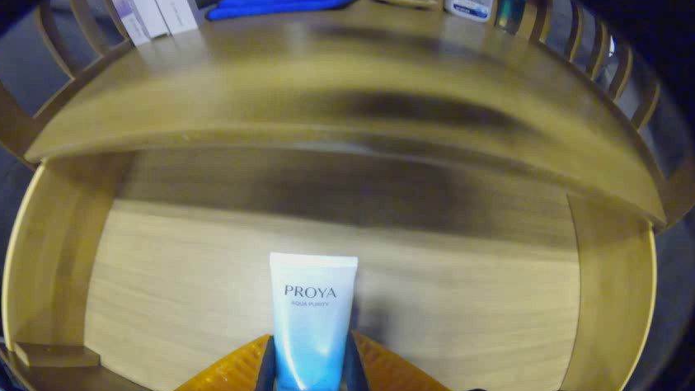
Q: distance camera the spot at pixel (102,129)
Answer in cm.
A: 9 centimetres.
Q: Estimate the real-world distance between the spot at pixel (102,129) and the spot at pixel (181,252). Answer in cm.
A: 13 centimetres.
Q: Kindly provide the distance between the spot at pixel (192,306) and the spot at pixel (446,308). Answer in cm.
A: 19 centimetres.
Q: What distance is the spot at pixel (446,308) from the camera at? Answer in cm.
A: 17 centimetres.
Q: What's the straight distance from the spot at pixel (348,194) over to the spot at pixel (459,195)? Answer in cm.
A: 10 centimetres.
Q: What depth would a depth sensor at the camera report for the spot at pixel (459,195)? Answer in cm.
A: 22 centimetres.
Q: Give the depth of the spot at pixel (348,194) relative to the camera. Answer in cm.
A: 21 centimetres.
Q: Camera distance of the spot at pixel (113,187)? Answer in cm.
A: 19 centimetres.
